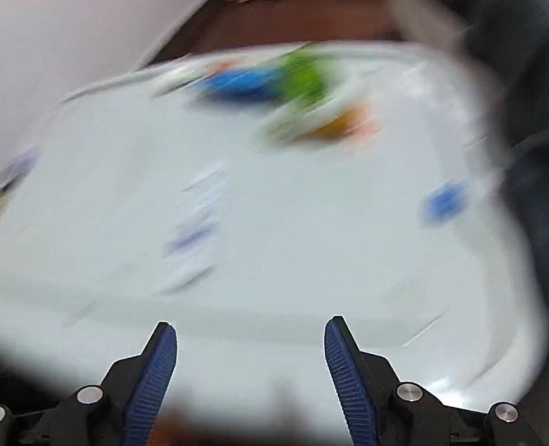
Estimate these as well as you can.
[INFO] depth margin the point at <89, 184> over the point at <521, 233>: 141 millimeters
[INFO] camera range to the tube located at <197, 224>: 294 millimeters
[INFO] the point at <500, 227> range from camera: 231 millimeters
